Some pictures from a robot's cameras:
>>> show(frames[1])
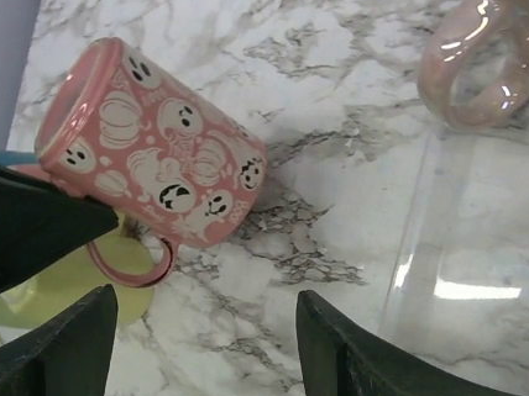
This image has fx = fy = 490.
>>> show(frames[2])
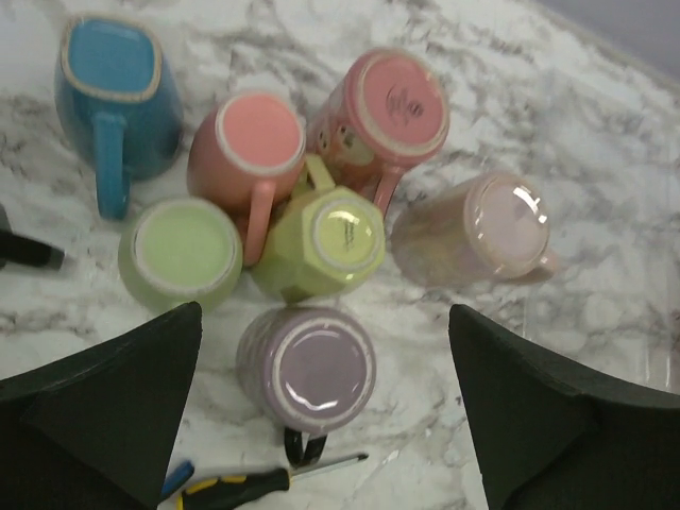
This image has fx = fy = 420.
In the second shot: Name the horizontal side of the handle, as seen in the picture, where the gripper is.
Right

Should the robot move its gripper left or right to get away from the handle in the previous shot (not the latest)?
Left

